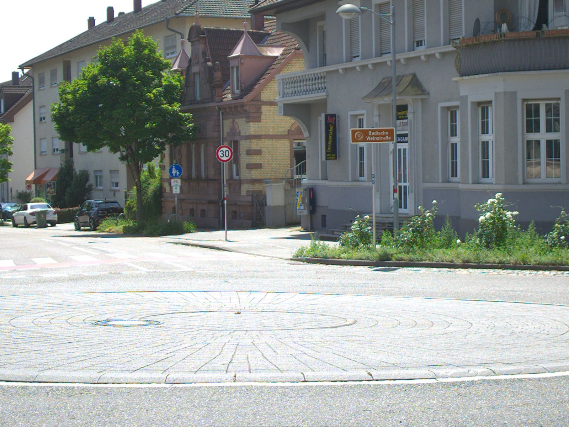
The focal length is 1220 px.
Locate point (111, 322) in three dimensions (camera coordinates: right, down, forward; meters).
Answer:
(-1.89, 1.19, 13.31)

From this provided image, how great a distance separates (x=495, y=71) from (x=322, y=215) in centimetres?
1469

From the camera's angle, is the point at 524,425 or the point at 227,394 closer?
the point at 524,425

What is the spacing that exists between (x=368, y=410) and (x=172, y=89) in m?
47.7

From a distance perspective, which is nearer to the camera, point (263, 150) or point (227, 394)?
point (227, 394)

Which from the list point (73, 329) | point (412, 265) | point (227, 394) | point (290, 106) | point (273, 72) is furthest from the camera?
point (273, 72)

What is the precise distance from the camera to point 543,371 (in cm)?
930

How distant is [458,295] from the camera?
60.8ft

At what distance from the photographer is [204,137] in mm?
55320

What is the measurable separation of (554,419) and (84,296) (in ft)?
34.3

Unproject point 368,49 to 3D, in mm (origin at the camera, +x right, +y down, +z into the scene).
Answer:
(2804, -5411, 40649)

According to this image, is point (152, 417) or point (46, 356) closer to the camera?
point (152, 417)

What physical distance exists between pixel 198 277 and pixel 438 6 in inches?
676

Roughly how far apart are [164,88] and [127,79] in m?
1.67

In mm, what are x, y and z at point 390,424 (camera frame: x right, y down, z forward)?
(644, 1270, 7397)

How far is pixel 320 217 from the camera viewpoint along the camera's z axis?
4613 centimetres

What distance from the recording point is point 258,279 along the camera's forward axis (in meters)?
21.5

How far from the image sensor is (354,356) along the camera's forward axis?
10.2 meters

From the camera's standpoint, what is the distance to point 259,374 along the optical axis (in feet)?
29.7

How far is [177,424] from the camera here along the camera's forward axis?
740cm

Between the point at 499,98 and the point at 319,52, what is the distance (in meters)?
14.5

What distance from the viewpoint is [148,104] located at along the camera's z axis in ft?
179

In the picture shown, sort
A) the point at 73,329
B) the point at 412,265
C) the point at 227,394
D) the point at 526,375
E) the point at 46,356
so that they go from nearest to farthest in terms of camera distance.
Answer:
the point at 227,394
the point at 526,375
the point at 46,356
the point at 73,329
the point at 412,265
